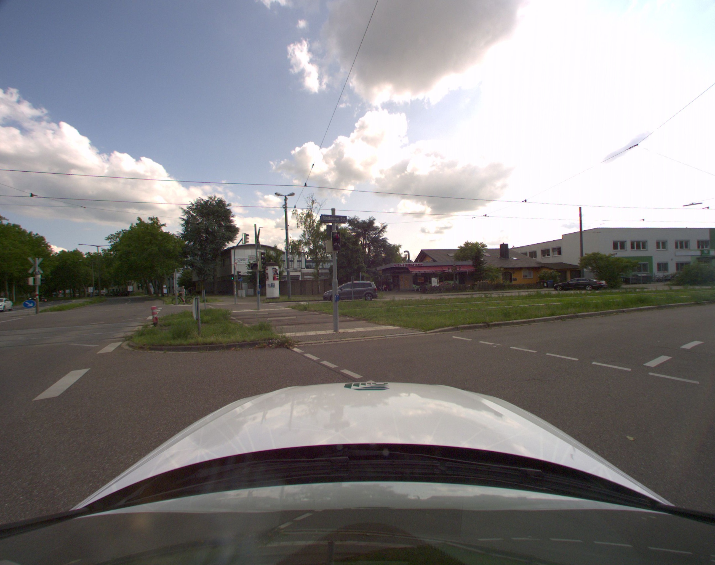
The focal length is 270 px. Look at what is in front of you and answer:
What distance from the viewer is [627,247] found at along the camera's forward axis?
44950 millimetres

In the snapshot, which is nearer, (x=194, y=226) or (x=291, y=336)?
(x=291, y=336)

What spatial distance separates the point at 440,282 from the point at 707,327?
31564 mm

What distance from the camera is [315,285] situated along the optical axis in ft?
134

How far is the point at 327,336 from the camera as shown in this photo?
7.29 meters

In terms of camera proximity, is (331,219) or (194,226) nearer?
(331,219)

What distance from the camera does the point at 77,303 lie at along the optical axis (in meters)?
32.1

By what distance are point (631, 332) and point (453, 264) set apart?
105 feet

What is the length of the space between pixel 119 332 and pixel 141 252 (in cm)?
3942

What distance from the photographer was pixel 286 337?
6.73 metres

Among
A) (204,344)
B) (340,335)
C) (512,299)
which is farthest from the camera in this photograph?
(512,299)

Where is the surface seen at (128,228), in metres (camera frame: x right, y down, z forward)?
(-41.57, -9.17, 47.45)

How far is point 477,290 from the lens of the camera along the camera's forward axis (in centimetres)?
3443

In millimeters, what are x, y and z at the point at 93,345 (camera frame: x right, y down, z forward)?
(-7292, 1738, 7256)

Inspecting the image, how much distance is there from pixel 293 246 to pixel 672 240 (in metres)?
63.9

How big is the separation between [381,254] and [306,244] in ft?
94.3

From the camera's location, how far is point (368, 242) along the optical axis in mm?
65642

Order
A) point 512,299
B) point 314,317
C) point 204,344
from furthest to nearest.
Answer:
point 512,299 > point 314,317 > point 204,344

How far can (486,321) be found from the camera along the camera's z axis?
8205 mm

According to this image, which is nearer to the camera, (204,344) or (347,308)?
(204,344)

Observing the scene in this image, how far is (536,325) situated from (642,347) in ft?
8.35

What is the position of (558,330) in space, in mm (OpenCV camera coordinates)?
(5385, 1354, 7342)

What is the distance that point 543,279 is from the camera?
39.1 meters
